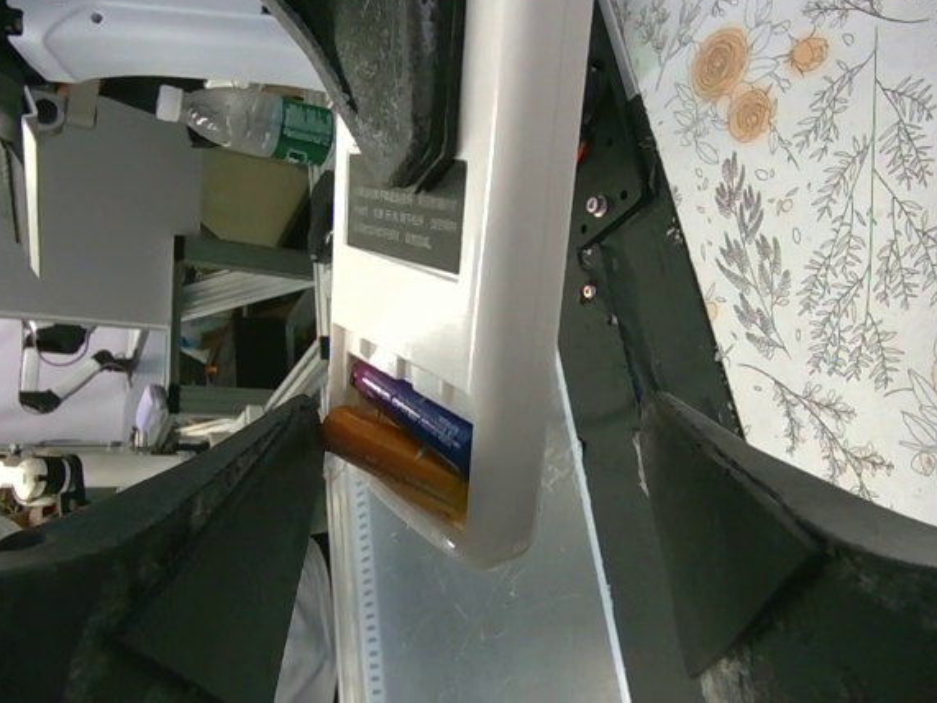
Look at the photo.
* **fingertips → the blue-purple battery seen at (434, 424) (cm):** 3.1
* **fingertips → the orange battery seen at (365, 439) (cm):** 2.7
